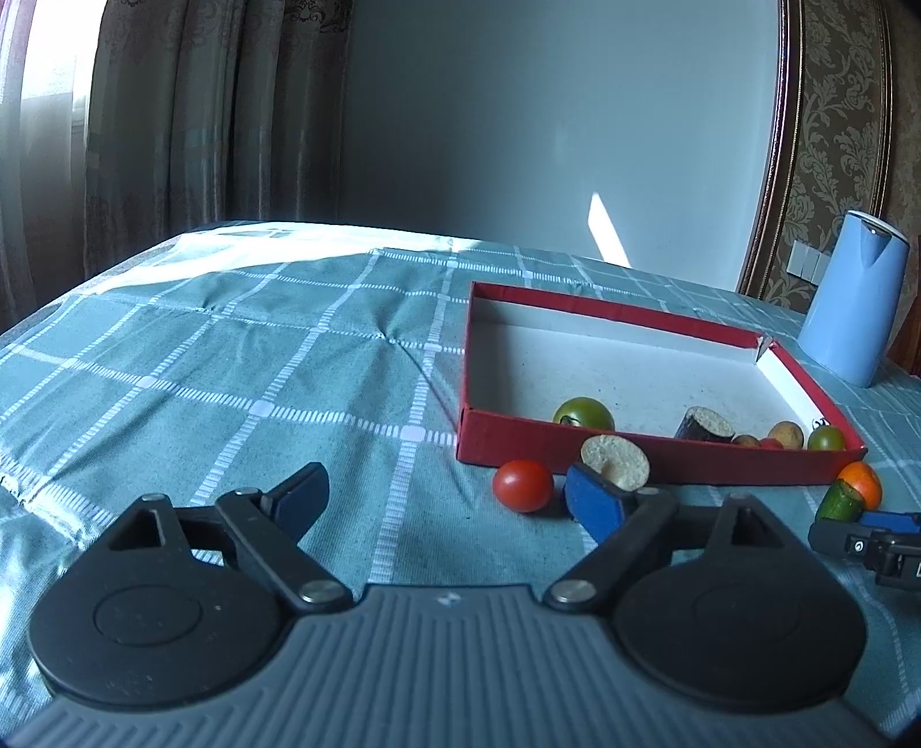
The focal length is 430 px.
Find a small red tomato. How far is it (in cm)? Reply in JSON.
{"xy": [522, 484], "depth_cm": 17.7}
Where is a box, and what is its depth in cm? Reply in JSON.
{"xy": [539, 349], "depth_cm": 32.6}
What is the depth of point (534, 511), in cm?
18.7
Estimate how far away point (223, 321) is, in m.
0.30
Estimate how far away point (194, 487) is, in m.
0.17
